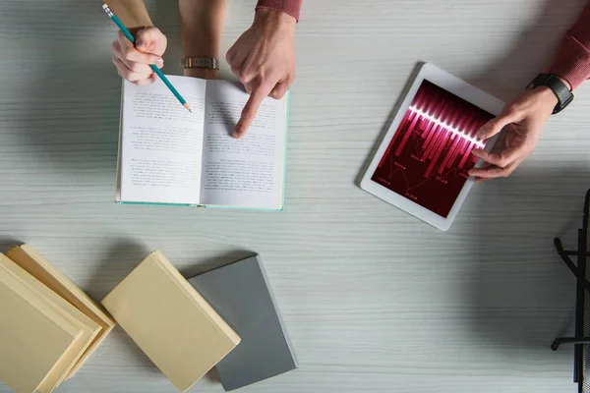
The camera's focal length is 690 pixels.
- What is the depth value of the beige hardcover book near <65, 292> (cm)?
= 117
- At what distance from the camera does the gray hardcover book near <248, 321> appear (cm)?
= 120
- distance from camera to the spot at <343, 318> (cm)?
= 121
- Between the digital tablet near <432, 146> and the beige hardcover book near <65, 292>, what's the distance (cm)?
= 68
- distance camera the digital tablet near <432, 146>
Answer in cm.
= 121
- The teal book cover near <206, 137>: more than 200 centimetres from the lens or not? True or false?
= false
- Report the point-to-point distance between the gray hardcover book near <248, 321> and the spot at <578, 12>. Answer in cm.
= 79
